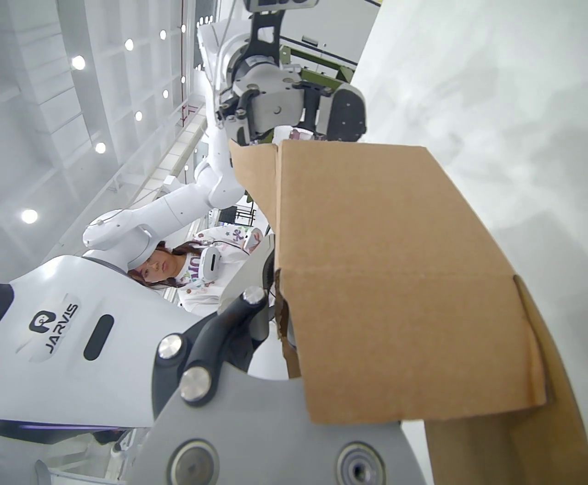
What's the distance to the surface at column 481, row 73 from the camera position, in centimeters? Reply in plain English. The surface at column 481, row 73 has a depth from the camera of 19.9 cm.
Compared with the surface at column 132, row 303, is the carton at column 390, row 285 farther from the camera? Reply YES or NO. NO
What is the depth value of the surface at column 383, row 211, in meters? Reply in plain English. Looking through the camera, the surface at column 383, row 211 is about 0.091 m away.
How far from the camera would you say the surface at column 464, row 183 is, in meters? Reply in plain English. The depth of the surface at column 464, row 183 is 0.208 m.
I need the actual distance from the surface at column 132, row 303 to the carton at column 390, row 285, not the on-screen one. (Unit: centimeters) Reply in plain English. Between the surface at column 132, row 303 and the carton at column 390, row 285, the distance is 46.3 cm.
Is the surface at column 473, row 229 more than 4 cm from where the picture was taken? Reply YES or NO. YES
